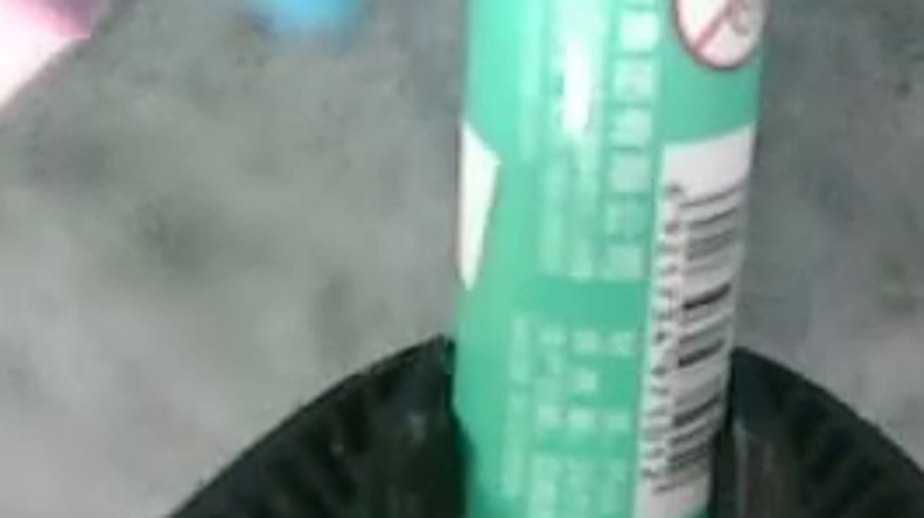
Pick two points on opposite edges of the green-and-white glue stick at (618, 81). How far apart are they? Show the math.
True span ≈ 2.1 cm
Edge pixels: (463, 73), (756, 89)
Apparent span = √((756 - 463)² + (89 - 73)²) = 293 px
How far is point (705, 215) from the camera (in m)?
0.110
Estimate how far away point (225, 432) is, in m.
0.148
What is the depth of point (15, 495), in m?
0.150
